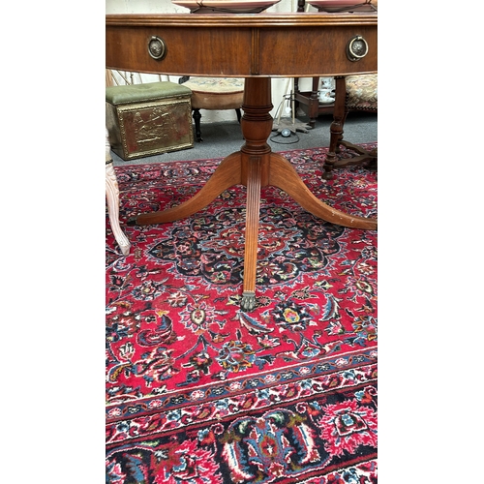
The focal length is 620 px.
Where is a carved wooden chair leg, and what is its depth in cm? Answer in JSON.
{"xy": [114, 201], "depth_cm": 195.1}
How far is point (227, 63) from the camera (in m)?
1.470
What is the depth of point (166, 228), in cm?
219.0
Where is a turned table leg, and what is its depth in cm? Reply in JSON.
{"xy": [254, 172], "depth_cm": 193.0}
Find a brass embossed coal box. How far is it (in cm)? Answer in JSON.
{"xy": [148, 118], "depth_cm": 290.7}
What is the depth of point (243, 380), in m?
1.544
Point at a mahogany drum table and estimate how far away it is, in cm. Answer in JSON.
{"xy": [257, 67], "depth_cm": 147.1}
